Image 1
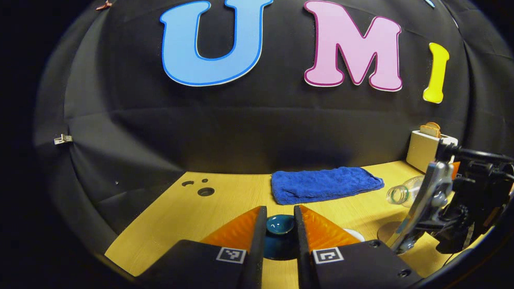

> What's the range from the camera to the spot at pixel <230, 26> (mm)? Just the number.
323
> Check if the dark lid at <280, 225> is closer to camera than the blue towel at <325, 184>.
yes
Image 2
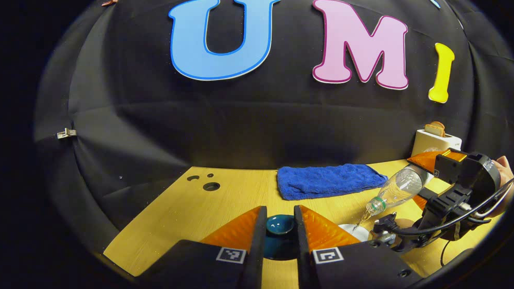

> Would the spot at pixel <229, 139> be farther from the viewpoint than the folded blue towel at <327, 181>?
yes
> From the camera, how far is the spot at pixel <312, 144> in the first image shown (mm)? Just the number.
501
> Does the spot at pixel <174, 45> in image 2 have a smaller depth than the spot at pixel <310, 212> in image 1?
no
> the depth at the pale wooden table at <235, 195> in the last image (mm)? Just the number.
448
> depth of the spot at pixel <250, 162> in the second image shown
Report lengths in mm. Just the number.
579
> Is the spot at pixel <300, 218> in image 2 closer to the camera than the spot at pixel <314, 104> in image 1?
yes
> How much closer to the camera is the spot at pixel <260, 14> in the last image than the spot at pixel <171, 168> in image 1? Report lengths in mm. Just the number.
283
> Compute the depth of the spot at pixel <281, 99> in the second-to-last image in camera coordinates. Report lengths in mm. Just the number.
425
